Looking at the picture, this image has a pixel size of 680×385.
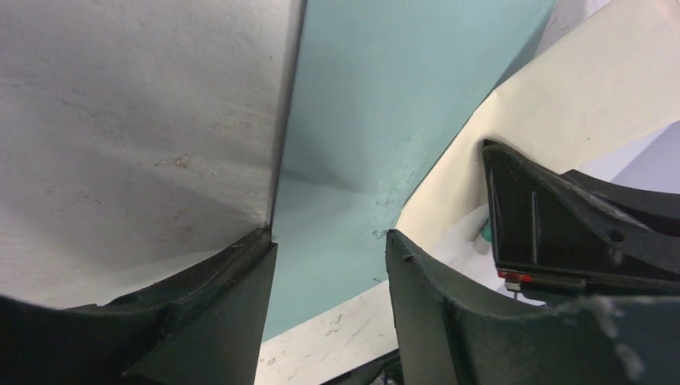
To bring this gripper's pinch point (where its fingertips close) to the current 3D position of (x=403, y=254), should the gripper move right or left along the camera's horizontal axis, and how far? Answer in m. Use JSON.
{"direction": "right", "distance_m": 0.026}

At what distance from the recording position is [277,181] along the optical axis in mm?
134

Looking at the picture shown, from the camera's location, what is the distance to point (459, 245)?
345mm

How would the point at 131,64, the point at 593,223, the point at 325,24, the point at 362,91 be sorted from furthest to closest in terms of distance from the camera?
the point at 593,223
the point at 362,91
the point at 325,24
the point at 131,64

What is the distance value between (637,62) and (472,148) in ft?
0.273

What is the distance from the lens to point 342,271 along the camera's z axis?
0.227 metres

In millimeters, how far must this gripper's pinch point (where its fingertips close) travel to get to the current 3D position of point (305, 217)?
18

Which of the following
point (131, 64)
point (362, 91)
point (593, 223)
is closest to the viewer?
point (131, 64)

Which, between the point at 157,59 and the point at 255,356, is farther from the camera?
the point at 255,356

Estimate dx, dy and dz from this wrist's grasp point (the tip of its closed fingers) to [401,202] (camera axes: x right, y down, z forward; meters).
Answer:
(0.043, -0.013, 0.059)

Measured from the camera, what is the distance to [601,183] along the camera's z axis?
0.663 ft

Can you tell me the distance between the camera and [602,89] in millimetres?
157

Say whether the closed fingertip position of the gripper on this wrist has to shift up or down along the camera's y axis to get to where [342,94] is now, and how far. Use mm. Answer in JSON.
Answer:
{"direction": "up", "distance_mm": 53}

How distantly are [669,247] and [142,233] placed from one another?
0.807ft

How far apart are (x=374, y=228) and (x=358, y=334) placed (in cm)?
19.2

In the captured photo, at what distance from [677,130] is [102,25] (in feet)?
3.040

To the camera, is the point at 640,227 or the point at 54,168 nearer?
the point at 54,168

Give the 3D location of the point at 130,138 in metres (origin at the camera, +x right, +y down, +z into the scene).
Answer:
(-0.055, -0.015, 0.091)

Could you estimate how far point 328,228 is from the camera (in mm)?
181

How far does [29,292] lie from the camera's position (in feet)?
0.345

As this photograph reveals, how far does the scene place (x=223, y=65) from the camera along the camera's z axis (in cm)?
9.2

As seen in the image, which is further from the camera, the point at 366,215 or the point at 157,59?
the point at 366,215

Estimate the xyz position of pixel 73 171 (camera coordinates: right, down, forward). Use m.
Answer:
(-0.068, -0.007, 0.088)

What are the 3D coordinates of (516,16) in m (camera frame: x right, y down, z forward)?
(0.077, -0.078, 0.149)

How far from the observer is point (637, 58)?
0.144 metres

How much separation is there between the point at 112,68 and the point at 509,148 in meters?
0.186
